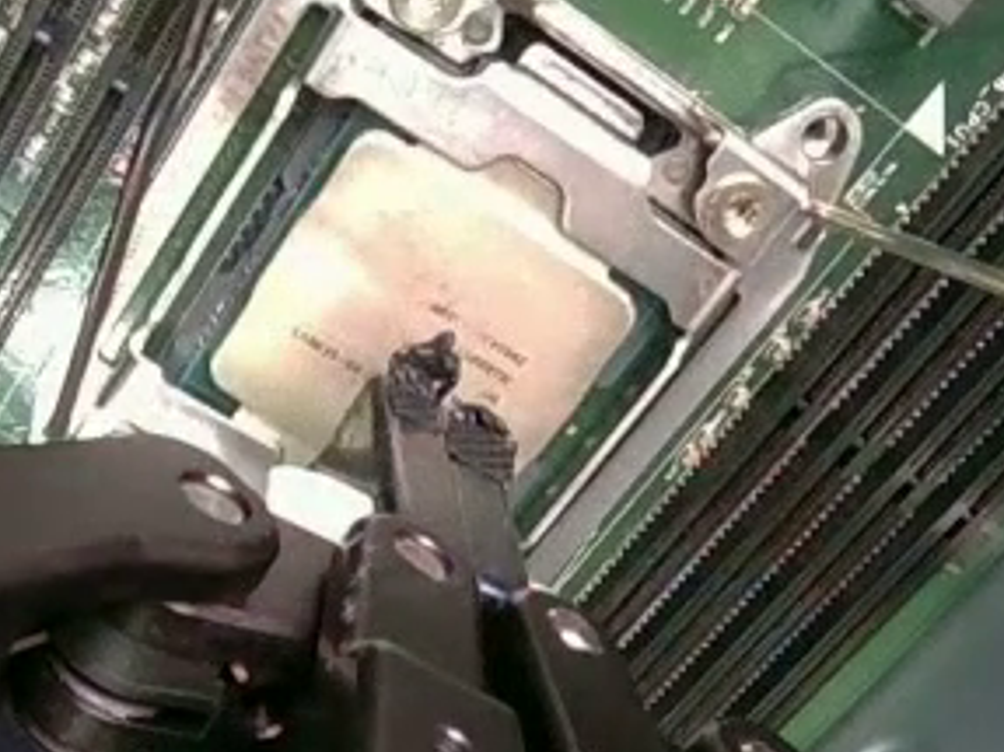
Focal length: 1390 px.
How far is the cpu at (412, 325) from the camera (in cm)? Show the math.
Physical span: about 4.2 cm
Edge pixels: (289, 237), (557, 428)
Span in the image = sqrt((557 - 289)^2 + (428 - 237)^2) = 329 px
Distance from the camera = focal length * physical span / span in the image = 1390 * 4.2 / 329 = 17.7 cm
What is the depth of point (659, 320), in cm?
17.5
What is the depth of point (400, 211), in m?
0.166
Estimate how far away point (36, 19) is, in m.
0.160
